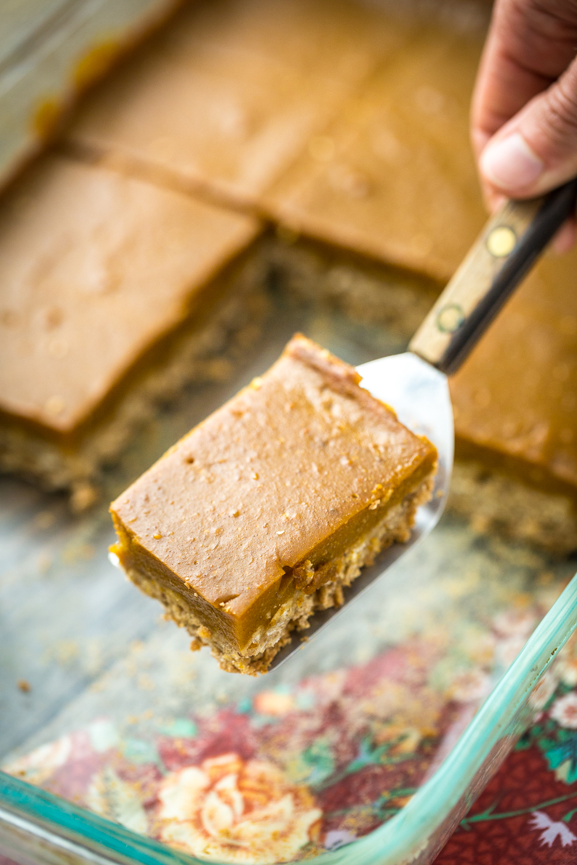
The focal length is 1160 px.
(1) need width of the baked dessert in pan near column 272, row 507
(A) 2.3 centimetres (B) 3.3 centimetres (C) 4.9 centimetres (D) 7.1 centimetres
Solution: (C)
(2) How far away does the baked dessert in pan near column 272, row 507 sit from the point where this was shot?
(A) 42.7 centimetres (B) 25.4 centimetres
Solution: (B)
